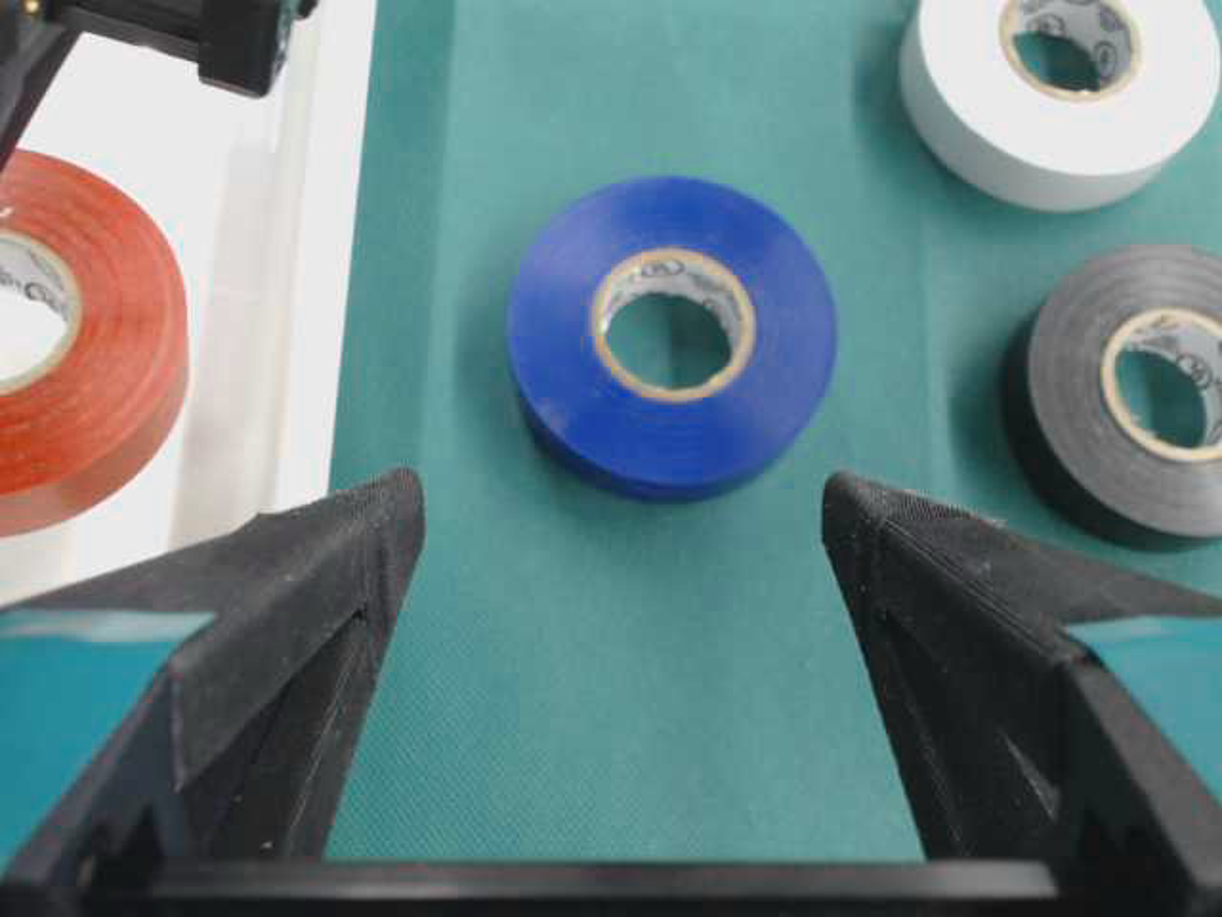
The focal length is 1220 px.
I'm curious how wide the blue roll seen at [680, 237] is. 73 mm
